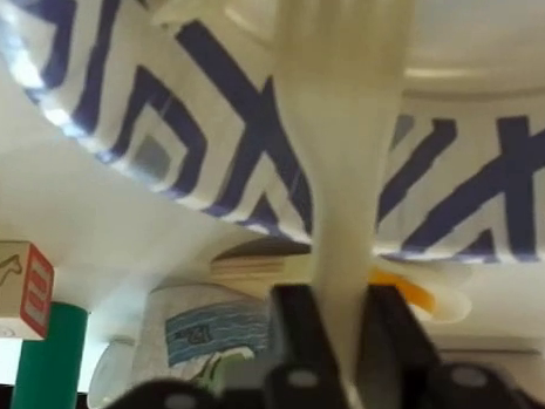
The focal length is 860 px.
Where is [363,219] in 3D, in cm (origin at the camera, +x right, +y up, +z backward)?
(1.7, -0.3, -16.7)

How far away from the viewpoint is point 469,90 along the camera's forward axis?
8.01 inches

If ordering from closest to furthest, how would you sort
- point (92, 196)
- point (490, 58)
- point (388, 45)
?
point (388, 45) < point (490, 58) < point (92, 196)

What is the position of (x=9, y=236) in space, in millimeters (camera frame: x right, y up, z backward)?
(-97, -12, -310)

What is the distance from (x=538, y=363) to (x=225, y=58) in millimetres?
280

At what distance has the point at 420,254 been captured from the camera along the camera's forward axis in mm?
209

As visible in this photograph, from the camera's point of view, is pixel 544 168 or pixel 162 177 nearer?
pixel 162 177

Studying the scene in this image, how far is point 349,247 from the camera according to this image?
0.17 m

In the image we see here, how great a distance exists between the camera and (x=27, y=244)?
31.4 cm

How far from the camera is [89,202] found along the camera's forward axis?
0.28 meters

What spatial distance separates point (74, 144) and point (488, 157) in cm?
11.2

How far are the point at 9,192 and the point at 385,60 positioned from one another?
155mm

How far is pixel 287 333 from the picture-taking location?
0.15 m

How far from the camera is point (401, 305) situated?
158 millimetres

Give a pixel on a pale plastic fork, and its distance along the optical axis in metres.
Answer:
(342, 106), 0.167 metres

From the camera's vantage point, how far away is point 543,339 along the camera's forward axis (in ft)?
1.28

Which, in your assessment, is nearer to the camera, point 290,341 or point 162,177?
point 290,341
